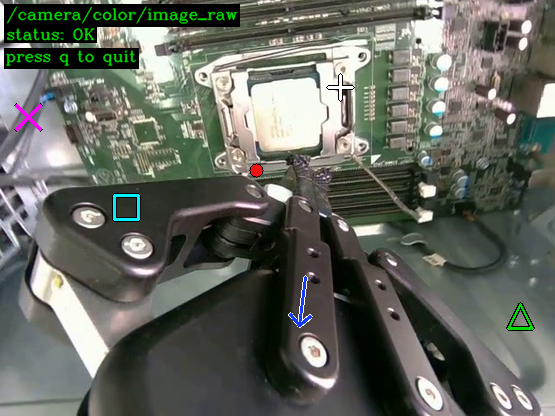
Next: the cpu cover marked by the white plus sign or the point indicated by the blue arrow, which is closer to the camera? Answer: the point indicated by the blue arrow
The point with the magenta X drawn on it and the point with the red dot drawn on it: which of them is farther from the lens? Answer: the point with the red dot drawn on it
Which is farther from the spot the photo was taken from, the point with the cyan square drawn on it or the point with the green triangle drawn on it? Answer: the point with the green triangle drawn on it
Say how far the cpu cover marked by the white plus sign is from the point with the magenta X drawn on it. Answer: 17.3 cm
